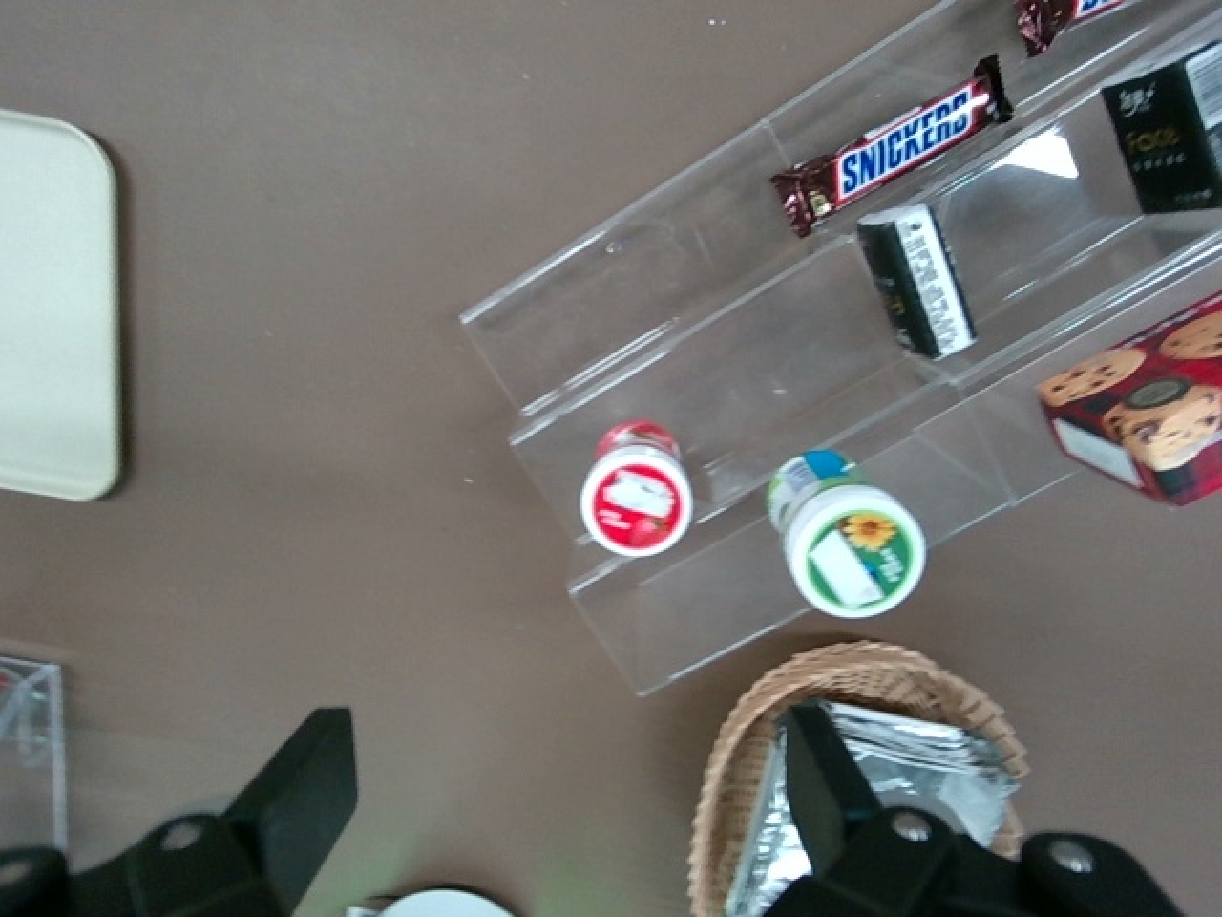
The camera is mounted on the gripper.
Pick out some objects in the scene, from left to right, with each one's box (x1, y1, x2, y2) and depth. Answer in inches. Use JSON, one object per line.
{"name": "clear acrylic stepped rack", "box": [0, 655, 67, 850], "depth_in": 24.3}
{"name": "white plastic tray", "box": [0, 111, 120, 501], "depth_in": 21.3}
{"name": "clear acrylic stepped rack", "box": [462, 0, 1222, 693], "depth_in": 19.9}
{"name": "white green lidded container", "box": [580, 420, 693, 558], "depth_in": 14.3}
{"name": "wicker basket", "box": [689, 642, 1027, 917], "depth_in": 21.3}
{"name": "silver foil package", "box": [724, 701, 1018, 917], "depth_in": 20.2}
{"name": "white green lidded container", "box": [768, 451, 926, 619], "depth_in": 11.9}
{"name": "chocolate candy bar", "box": [771, 55, 1012, 237], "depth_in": 17.4}
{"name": "chocolate candy bar", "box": [857, 206, 976, 359], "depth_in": 14.1}
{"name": "red cookie box", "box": [1039, 292, 1222, 504], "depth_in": 11.5}
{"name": "small black box", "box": [1102, 42, 1222, 212], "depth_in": 13.7}

